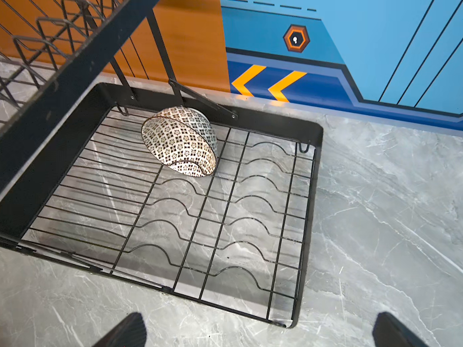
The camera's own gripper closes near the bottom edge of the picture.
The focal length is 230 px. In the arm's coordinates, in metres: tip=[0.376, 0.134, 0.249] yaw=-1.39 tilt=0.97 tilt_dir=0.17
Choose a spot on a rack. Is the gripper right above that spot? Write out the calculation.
Rack: pixel (207, 239)
Spot straight below the gripper: (263, 329)
Gap right in the picture ≈ -0.088 m
Gap up in the picture ≈ 0.112 m
Picture right, in the arm's axes = (cos(yaw), sin(yaw)) = (cos(-1.39), sin(-1.39)) = (0.180, -0.984)
Picture up, in the arm's axes = (-sin(yaw), cos(yaw)) = (0.984, 0.180)
Move = gap right × picture right + gap up × picture up = -0.088 × (0.180, -0.984) + 0.112 × (0.984, 0.180) = (0.094, 0.107) m
Goal = tip + move = (0.376, 0.134) + (0.094, 0.107) = (0.470, 0.241) m
Length of the move = √(0.094² + 0.107²) = 0.142 m
Lined up (within 0.02 m)? 0.142 ≥ 0.02, so no
